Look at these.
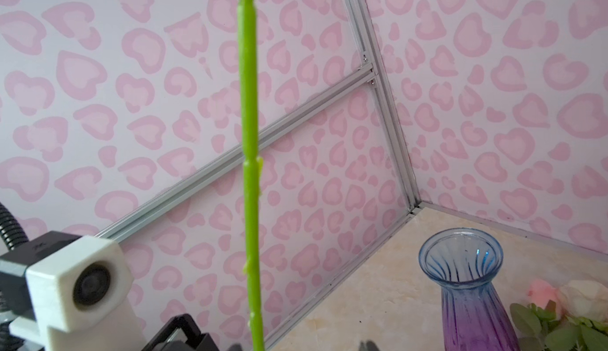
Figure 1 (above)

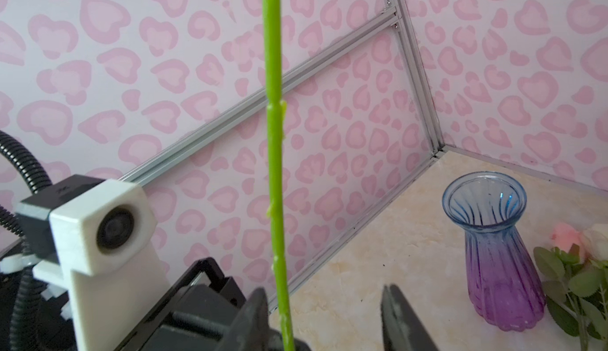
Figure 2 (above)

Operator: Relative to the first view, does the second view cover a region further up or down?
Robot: down
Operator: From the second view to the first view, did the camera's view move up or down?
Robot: up
